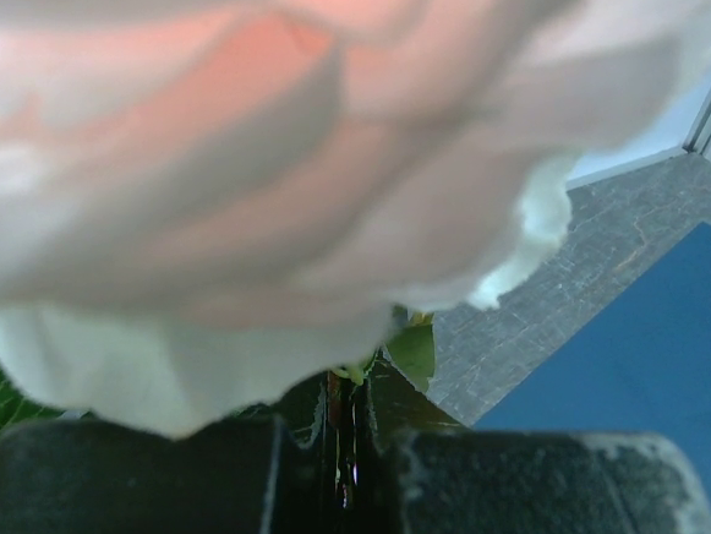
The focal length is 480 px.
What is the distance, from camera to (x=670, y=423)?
0.50 meters

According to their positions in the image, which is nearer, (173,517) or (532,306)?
(173,517)

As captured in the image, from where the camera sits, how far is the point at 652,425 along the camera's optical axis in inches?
19.51

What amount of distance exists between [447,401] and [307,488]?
51.7 centimetres

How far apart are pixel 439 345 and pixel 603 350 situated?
0.628 feet

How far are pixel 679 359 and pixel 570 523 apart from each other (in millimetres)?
634

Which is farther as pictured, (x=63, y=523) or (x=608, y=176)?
(x=608, y=176)

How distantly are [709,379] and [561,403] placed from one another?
6.67 inches

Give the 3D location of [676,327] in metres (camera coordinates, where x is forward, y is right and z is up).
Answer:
(0.572, 0.387, -0.073)

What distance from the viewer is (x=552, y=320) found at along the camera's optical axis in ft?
1.96

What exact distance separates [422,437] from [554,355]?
58.4cm

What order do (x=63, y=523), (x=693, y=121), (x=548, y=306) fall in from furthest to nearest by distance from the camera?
(x=693, y=121) > (x=548, y=306) > (x=63, y=523)

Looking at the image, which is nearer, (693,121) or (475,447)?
(475,447)

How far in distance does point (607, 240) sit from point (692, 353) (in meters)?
0.19

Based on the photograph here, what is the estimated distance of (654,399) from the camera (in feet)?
1.69

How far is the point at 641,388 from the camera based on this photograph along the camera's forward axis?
0.52 m

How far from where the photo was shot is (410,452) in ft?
0.11

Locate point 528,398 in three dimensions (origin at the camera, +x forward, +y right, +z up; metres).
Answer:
(0.528, 0.192, -0.146)

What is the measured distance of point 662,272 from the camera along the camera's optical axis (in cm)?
63.0

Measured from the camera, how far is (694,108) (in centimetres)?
78.3

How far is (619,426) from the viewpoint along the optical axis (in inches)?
19.62

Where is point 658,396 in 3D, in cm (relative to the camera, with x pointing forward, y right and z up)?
(51.7, 33.2, -14.1)

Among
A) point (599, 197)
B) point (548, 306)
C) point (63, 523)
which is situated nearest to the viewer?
point (63, 523)
